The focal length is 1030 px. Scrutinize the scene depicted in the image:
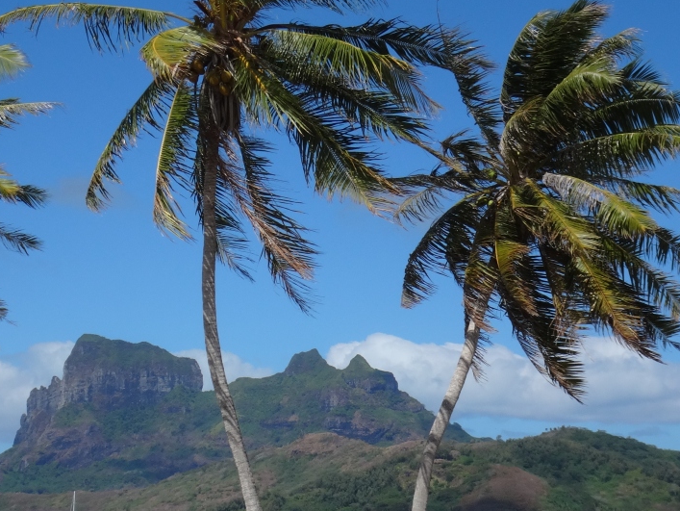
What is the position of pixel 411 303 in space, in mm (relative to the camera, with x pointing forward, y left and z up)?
(17985, -1209, -833)

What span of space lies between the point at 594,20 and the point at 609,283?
450 cm

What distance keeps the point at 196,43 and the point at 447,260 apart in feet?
19.1

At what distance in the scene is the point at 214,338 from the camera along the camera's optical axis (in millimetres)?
15589

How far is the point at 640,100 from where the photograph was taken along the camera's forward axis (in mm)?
16924

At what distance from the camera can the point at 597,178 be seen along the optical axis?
17503 mm

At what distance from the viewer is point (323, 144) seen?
15325 millimetres

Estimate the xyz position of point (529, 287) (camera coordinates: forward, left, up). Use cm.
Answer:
(1760, -312, -54)

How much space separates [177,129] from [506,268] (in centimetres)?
538

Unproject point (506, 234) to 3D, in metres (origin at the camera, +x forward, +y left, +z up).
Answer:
(16.73, -2.60, 0.32)

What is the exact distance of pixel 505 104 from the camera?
17690 millimetres

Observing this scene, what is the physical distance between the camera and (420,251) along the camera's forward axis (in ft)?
58.4

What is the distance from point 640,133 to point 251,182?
592cm

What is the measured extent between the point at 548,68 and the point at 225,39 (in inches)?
215

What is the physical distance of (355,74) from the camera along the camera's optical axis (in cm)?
1492

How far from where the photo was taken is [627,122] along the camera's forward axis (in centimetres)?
1730

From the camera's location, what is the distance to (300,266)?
588 inches

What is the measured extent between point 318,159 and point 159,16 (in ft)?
10.3
